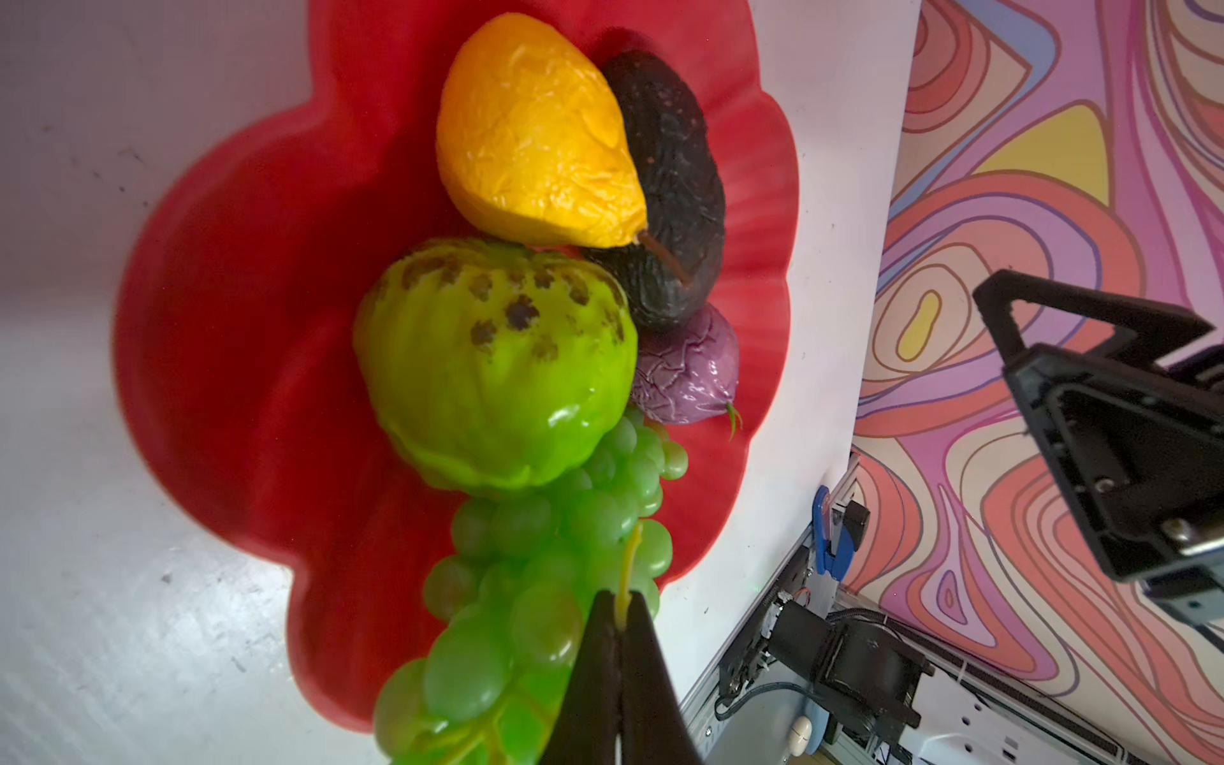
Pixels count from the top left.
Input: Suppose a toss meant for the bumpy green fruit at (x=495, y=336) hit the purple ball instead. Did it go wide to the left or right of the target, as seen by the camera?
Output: right
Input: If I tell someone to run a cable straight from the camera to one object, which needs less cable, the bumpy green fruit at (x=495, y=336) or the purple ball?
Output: the bumpy green fruit
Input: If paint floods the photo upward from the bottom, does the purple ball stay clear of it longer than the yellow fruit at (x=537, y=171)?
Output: no
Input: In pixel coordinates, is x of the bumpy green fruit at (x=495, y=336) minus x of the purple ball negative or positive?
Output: negative
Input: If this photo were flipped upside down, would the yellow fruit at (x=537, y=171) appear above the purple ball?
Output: no
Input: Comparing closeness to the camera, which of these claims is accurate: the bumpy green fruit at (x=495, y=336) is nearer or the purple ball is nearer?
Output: the bumpy green fruit is nearer
